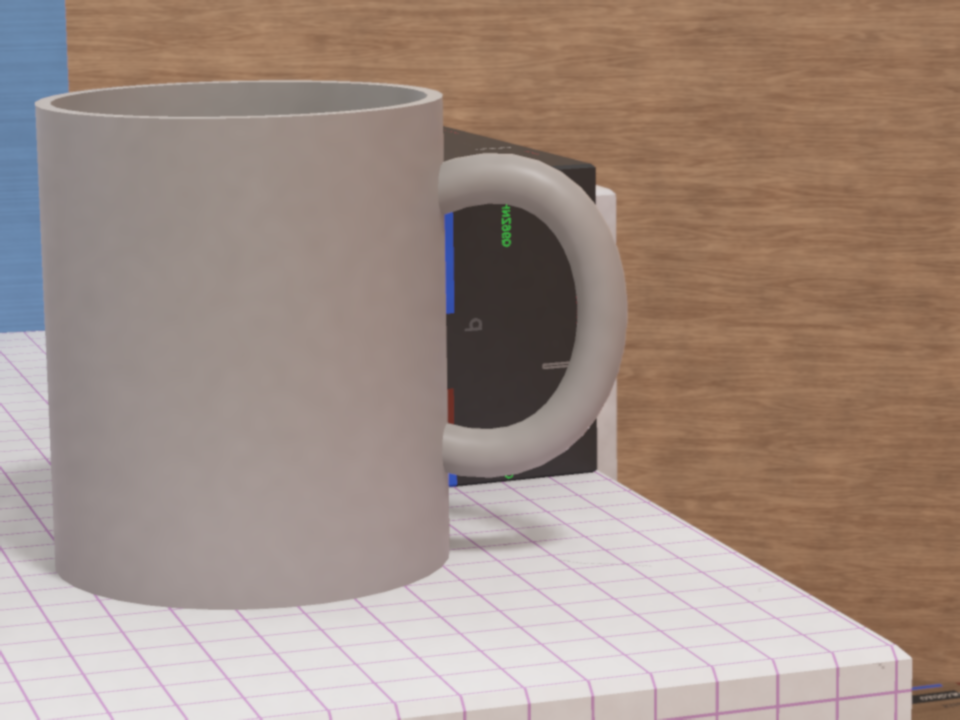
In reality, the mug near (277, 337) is 0.115 m wide.
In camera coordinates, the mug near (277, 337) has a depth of 0.515 m.
